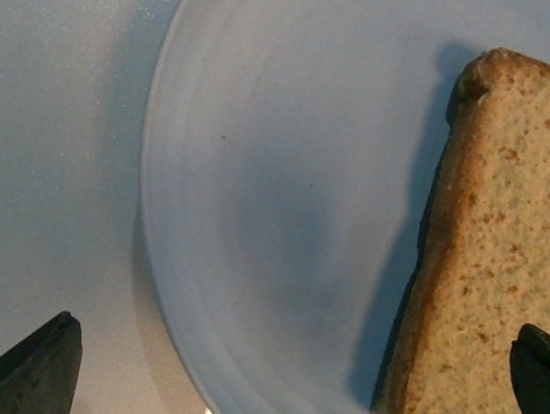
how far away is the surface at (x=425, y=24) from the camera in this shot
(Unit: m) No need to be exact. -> about 0.16 metres
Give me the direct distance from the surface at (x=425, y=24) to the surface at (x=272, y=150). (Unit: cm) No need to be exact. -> about 6 centimetres
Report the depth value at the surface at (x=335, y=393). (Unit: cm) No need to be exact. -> about 15 centimetres
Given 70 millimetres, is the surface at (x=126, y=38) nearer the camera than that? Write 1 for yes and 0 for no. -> 0
